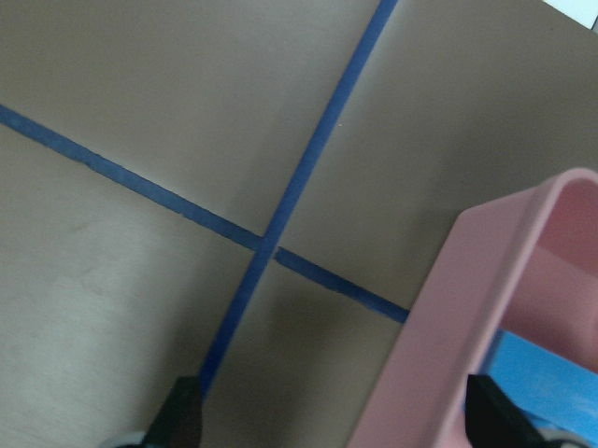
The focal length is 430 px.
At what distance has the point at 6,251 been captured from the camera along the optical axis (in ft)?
0.859

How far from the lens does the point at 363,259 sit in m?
0.283

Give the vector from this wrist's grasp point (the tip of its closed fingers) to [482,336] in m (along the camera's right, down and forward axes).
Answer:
(0.071, -0.006, 0.039)

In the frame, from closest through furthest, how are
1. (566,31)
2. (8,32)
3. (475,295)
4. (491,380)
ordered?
1. (491,380)
2. (475,295)
3. (8,32)
4. (566,31)

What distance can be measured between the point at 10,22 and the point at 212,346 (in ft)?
0.768

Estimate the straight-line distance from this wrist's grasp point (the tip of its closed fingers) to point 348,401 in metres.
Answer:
0.136

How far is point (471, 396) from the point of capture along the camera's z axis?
0.139m

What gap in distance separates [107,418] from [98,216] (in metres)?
0.126

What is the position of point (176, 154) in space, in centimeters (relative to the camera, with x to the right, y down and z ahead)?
(-7.9, -4.5, 27.2)

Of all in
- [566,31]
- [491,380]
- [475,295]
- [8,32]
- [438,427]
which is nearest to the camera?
[491,380]

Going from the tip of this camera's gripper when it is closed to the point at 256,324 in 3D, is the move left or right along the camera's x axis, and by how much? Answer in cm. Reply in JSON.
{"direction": "left", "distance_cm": 4.1}

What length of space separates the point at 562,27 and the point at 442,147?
0.400 feet

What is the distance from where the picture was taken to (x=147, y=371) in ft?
0.886

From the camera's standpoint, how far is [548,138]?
297 millimetres

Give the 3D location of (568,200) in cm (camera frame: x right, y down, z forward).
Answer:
(13.3, -1.3, 21.6)

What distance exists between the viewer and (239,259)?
276mm

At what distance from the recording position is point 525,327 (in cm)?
29.0

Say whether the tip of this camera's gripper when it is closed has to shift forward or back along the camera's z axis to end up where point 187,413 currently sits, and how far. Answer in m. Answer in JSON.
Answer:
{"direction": "back", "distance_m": 0.031}

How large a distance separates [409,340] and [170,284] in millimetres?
152

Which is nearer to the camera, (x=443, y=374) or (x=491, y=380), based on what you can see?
(x=491, y=380)

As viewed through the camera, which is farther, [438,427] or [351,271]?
[351,271]

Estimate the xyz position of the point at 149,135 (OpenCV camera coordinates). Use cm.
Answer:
(-9.5, -5.6, 27.1)

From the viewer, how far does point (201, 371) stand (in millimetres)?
273

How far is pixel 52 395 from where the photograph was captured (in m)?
0.264

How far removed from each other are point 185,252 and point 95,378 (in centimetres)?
9.5

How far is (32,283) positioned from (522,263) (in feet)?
0.900
